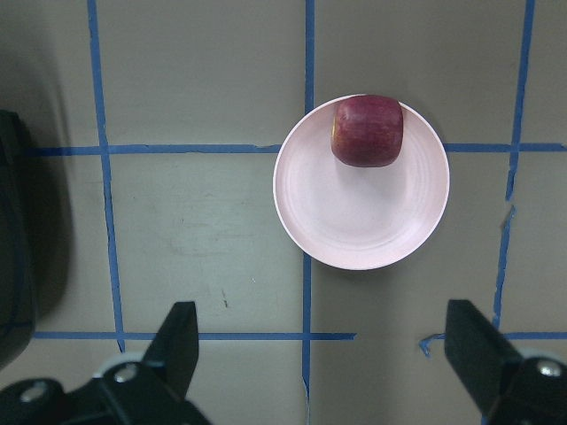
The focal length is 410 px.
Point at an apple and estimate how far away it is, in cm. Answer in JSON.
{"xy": [367, 136], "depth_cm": 39.8}
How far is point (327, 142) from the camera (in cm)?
47.1
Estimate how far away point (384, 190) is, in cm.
48.3
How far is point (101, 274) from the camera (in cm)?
51.3
